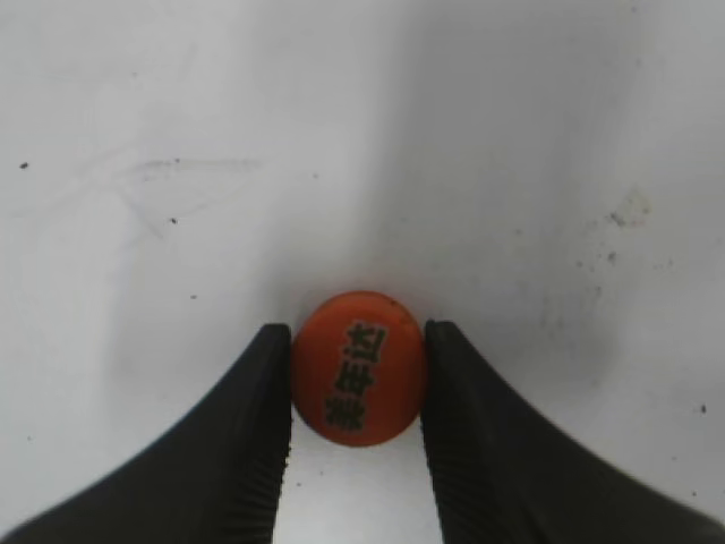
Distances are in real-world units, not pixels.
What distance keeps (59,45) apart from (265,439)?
3.84 inches

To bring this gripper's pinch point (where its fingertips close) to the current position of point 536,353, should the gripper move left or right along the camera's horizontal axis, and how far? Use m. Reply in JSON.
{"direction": "right", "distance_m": 0.038}

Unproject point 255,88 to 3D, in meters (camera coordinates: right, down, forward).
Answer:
(-0.024, -0.035, 0.120)

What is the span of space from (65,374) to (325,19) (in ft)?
0.329

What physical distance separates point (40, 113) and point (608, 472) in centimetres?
13.1

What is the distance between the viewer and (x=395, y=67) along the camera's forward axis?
0.385ft

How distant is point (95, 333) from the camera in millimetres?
130

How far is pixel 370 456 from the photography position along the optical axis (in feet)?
0.414

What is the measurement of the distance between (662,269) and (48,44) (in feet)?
0.463

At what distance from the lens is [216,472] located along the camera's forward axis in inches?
2.72

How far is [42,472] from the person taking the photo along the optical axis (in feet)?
0.440

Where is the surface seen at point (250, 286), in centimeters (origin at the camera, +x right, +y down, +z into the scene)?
(-2.6, 0.8, 12.5)

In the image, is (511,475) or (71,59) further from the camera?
(71,59)

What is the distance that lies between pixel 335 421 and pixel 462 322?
0.034m

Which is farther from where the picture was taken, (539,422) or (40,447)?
(40,447)

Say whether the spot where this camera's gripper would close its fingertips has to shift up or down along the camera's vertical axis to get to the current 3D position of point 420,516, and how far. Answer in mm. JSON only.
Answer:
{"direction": "down", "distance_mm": 34}

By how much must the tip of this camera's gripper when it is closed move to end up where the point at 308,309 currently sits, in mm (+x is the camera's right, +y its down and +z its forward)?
(-11, -12, 3)

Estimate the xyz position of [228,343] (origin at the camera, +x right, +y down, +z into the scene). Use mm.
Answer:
(-31, 21, 127)

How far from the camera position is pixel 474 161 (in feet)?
0.386

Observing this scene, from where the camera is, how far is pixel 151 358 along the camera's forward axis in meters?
0.129

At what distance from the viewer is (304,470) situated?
0.420ft

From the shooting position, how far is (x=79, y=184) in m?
0.126

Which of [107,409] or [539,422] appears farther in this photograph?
[107,409]

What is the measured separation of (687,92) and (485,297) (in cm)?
5.7

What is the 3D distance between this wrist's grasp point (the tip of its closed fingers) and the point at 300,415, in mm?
16
